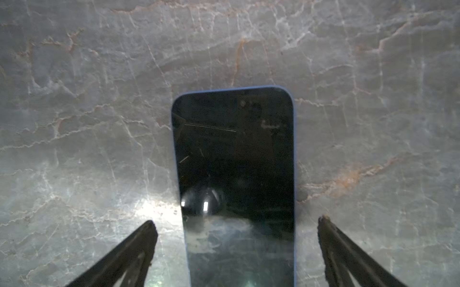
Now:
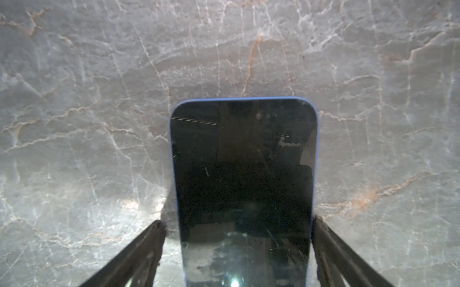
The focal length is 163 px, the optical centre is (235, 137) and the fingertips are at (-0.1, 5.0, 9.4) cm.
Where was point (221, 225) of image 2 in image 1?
[215, 201]
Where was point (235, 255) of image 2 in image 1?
[228, 228]
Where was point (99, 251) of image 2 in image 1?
[117, 226]
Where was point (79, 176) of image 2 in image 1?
[102, 160]
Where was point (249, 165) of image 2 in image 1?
[237, 147]
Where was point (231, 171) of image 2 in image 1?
[222, 152]
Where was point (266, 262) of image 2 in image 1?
[256, 235]
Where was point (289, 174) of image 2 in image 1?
[271, 153]
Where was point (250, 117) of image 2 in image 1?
[235, 104]
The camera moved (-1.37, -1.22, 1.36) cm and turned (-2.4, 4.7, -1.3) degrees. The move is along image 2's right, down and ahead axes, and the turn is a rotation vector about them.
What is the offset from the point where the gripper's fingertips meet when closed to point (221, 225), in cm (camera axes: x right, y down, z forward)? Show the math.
In image 1: (215, 201)
Lens distortion: small
Without the rotation = (215, 201) rotated by (2.4, -4.7, 1.3) degrees = (200, 193)
Disparity in y = 193 - 225 = -32 px
Pixels from centre = 193 - 137 = 56 px
Depth = (focal length * move down - pixels from centre * move ahead) / disparity = (163 * (-1.22) - 56 * 1.36) / (-32) = (-198.86 - 76.16) / (-32) = -275.02 / (-32) = 8.6 cm
Right of the camera ≈ -0.8 cm
Down from the camera ≈ 4.4 cm
Offset = (right, down, depth) - fingertips = (-0.8, 4.4, 8.6) - (-0.1, 5.0, 9.4) = (-0.7, -0.6, -0.8) cm
Is that point where the fingertips would close? yes
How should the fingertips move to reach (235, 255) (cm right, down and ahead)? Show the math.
In image 1: (228, 228)
Lens distortion: small
Without the rotation = (228, 228) rotated by (2.4, -4.7, 1.3) degrees = (213, 220)
Disparity in y = 220 - 255 = -35 px
Pixels from centre = 220 - 137 = 83 px
Depth = (focal length * move down - pixels from centre * move ahead) / disparity = (163 * (-1.22) - 83 * 1.36) / (-35) = (-198.86 - 112.88) / (-35) = -311.74 / (-35) = 8.9 cm
Right of the camera ≈ 0.0 cm
Down from the camera ≈ 6.1 cm
Offset = (right, down, depth) - fingertips = (0.0, 6.1, 8.9) - (-0.1, 5.0, 9.4) = (0.1, 1.1, -0.5) cm
Is that point where the fingertips would close? yes
